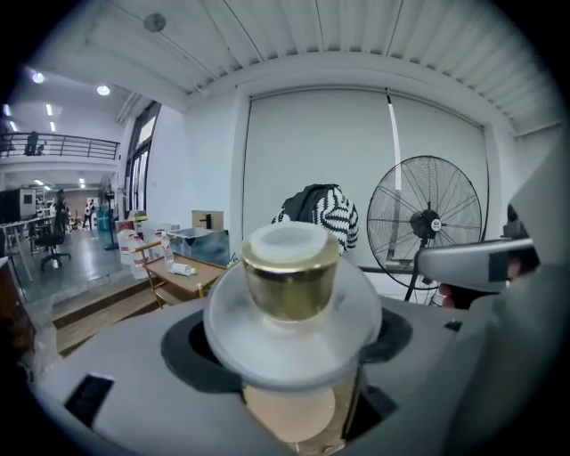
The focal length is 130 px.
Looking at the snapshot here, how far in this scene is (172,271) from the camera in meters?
0.652

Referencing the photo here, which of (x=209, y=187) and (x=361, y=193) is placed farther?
(x=209, y=187)

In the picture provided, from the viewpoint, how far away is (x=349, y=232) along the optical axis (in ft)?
2.897

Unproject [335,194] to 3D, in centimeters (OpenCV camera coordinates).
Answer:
(30.3, -20.8, 80.3)

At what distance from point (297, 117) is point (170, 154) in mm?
2043

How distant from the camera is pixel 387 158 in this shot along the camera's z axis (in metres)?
1.080

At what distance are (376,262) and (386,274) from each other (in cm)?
23.8

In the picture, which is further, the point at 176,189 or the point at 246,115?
the point at 176,189

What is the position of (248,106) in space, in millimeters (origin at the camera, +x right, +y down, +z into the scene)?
(-499, -1601, 1379)

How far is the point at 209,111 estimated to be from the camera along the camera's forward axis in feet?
4.417

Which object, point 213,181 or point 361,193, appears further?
point 213,181

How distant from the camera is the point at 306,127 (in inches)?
49.56

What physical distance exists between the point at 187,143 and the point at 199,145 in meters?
0.320

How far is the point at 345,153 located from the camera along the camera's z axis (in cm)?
119.5

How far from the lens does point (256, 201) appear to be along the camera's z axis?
5.013 feet

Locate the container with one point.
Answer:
[289,272]

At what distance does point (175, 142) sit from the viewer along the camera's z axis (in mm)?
1566

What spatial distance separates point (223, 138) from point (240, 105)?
1.605ft
